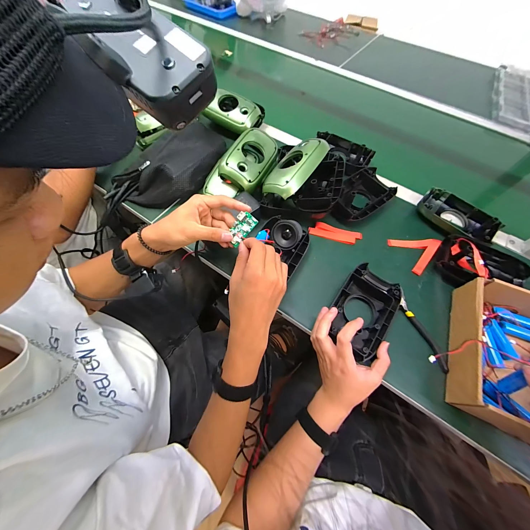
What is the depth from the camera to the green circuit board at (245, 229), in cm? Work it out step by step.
Opposite edges: (251, 214), (231, 243)
True size parallel to the image plane ≈ 5.6 cm
Size in pixels = sqrt((251 - 231)^2 + (243 - 214)^2) = 35 px
Focal length ≈ 230 px
Depth = focal length * true size / size in pixels = 230 * 5.6 / 35 = 36.8 cm
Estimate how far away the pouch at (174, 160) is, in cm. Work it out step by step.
Opposite edges: (211, 129), (137, 204)
True size parallel to the image plane ≈ 24.3 cm
Size in pixels = sqrt((211 - 137)^2 + (204 - 129)^2) = 105 px
Depth = focal length * true size / size in pixels = 230 * 24.3 / 105 = 53.2 cm
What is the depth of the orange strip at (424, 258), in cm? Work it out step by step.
Opposite edges: (387, 243), (441, 243)
True size parallel to the image plane ≈ 11.3 cm
Size in pixels = 441 - 387 = 54 px
Depth = focal length * true size / size in pixels = 230 * 11.3 / 54 = 48.1 cm
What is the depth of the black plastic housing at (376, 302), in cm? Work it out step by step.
Opposite edges: (395, 283), (356, 362)
True size parallel to the image plane ≈ 15.2 cm
Size in pixels = sqrt((395 - 356)^2 + (362 - 283)^2) = 88 px
Depth = focal length * true size / size in pixels = 230 * 15.2 / 88 = 39.7 cm
